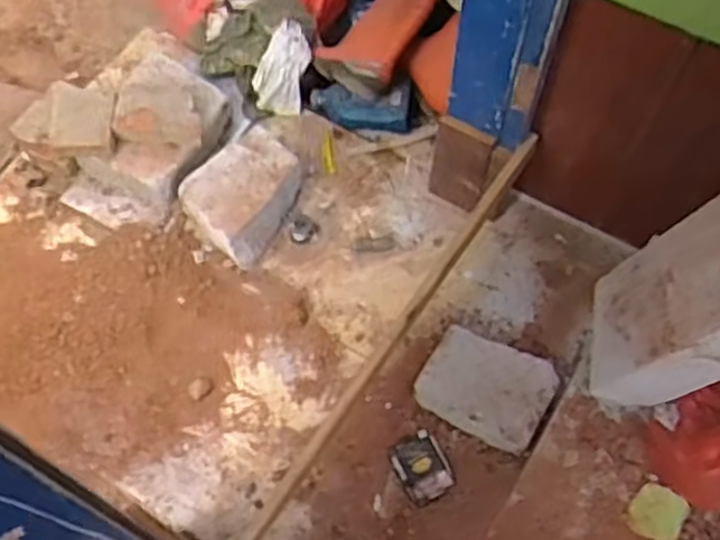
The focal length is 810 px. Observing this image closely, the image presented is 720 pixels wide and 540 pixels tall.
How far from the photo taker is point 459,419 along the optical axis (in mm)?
1287

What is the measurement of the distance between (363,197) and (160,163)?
376mm

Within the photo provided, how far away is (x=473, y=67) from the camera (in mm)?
1204

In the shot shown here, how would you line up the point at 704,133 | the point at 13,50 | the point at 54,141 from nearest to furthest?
the point at 704,133, the point at 54,141, the point at 13,50

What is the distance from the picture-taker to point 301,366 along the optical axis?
4.544 ft

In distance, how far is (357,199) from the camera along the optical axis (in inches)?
59.67

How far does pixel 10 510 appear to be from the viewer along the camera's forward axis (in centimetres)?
46.3

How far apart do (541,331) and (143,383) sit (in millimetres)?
692

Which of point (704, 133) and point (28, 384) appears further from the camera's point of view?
point (28, 384)

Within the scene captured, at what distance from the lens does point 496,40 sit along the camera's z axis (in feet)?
3.733

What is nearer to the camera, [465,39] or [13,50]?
[465,39]

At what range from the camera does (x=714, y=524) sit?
3.902 feet

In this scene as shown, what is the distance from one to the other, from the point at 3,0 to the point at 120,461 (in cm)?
127.8

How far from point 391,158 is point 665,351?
0.696 metres

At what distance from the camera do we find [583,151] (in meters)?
1.274

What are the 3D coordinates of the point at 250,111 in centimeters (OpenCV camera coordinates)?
(-21.7, -31.4, 160.3)

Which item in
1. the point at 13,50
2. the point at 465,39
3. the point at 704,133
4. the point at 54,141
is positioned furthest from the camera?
the point at 13,50

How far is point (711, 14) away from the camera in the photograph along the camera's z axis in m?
0.920

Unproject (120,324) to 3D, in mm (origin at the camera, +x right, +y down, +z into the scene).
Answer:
(-416, 94, 1411)

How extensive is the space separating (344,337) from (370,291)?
95mm

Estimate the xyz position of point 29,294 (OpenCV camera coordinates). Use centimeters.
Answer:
(-58.5, 4.3, 144.2)

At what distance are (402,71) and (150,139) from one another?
1.646 ft

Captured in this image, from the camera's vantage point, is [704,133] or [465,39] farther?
[465,39]
